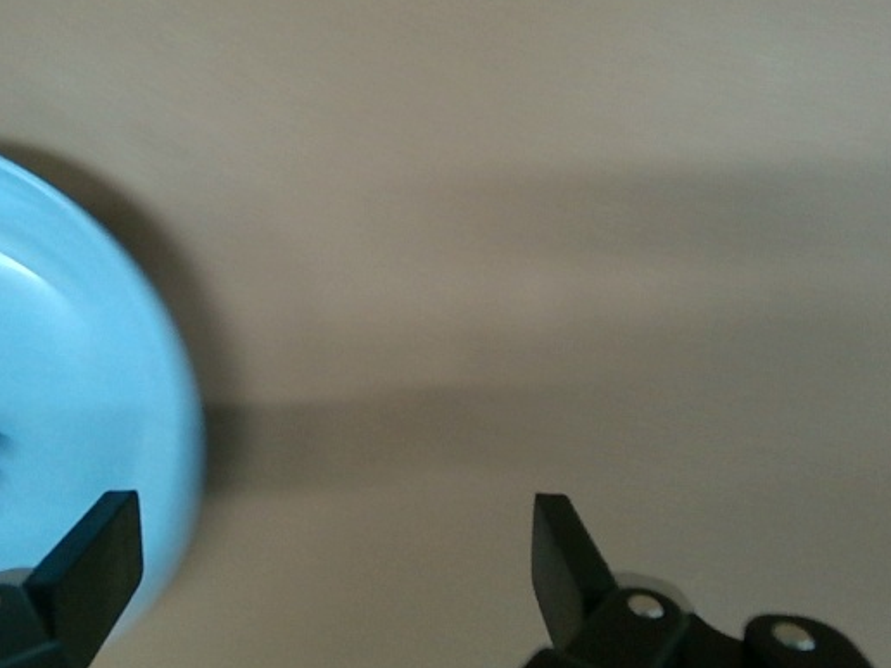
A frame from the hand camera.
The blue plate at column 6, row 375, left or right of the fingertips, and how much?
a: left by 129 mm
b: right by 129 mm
a: left by 129 mm
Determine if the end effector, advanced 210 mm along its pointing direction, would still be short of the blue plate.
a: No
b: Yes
a: No
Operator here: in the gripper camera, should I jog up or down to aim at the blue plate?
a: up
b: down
a: up
